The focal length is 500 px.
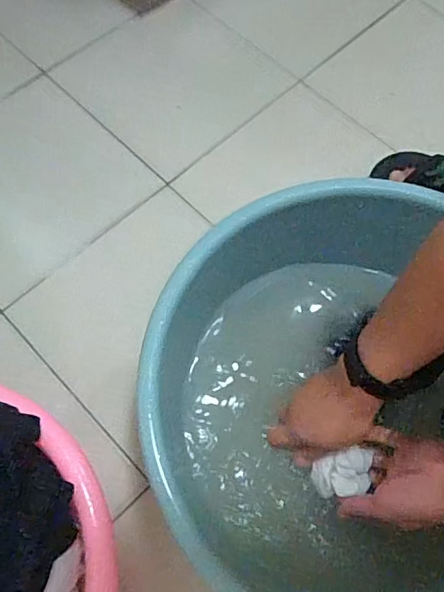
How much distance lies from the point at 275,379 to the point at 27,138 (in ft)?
1.838

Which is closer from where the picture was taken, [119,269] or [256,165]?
[119,269]

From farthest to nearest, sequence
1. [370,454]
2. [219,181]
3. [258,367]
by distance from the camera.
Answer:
[219,181]
[258,367]
[370,454]

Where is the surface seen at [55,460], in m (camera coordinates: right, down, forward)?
(-0.153, 0.151, 0.448)

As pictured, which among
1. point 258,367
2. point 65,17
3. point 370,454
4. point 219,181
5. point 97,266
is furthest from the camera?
point 65,17

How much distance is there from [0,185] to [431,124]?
76.2 cm

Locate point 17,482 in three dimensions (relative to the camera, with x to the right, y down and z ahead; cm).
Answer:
(-18.1, 16.6, 43.2)

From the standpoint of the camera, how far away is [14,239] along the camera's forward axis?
3.111 ft

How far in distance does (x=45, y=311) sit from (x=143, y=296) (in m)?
0.133

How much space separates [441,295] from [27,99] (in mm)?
689

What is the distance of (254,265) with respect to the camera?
63.1 cm

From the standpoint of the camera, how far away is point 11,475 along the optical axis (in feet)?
1.417

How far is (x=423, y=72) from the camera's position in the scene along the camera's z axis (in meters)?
0.886

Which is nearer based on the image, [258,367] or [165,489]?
[165,489]

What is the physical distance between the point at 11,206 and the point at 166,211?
1.152ft

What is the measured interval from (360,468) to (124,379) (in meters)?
0.304

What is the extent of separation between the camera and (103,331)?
2.205ft

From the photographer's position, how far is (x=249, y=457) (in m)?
0.566

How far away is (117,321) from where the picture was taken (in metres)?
0.682

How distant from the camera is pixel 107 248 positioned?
0.704 meters

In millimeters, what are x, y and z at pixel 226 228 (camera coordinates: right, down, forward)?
(4, -71, 526)

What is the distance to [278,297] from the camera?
24.88 inches

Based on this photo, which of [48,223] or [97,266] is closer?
[97,266]
